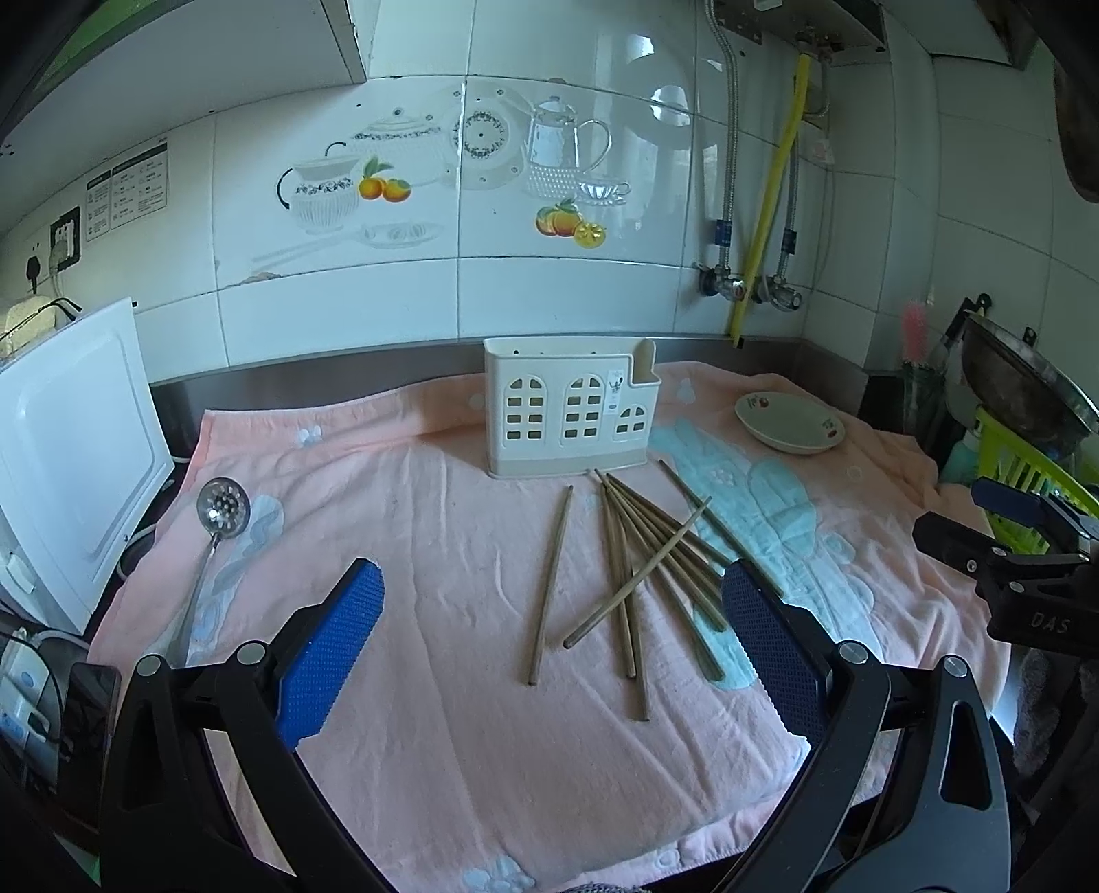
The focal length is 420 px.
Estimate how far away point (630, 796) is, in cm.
18.1
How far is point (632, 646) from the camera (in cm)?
28.2
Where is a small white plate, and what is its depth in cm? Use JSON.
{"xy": [791, 423], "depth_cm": 60.5}
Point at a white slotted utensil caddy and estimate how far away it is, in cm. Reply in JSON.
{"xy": [570, 401], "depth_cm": 43.4}
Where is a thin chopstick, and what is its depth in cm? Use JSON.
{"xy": [612, 602], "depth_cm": 31.4}
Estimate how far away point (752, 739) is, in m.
0.207
